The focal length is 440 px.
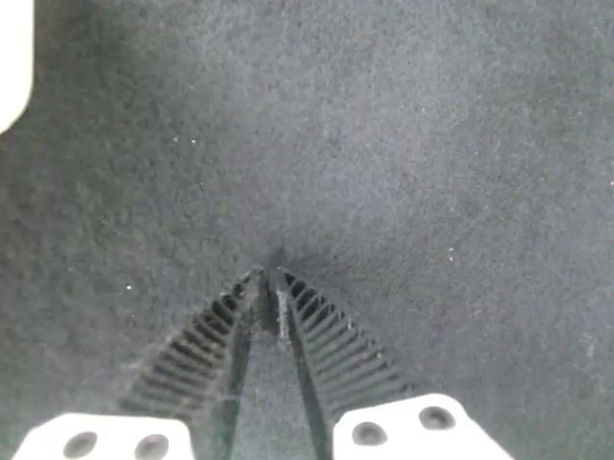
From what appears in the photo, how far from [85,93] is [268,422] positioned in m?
0.10

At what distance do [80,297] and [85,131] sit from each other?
0.148 ft

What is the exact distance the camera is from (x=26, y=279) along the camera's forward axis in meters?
0.12

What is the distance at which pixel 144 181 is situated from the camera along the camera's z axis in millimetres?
119

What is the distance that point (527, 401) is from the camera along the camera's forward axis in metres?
0.14

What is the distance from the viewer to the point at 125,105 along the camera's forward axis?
116mm

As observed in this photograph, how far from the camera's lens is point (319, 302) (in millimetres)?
108

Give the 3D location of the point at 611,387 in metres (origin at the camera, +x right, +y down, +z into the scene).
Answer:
(0.097, 0.050, 0.140)

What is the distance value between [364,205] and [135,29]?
7.8cm

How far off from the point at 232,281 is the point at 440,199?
0.213 feet

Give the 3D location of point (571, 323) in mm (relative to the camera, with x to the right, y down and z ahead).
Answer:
(81, 29, 137)

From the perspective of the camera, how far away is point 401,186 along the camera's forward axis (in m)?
0.13

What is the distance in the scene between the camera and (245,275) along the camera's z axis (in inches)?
4.88

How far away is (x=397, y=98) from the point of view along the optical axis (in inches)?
4.84

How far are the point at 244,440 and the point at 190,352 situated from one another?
0.05 metres

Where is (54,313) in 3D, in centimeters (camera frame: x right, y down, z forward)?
(-6.9, 2.3, 12.0)

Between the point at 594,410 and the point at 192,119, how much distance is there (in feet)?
0.50

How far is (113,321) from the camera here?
0.12m
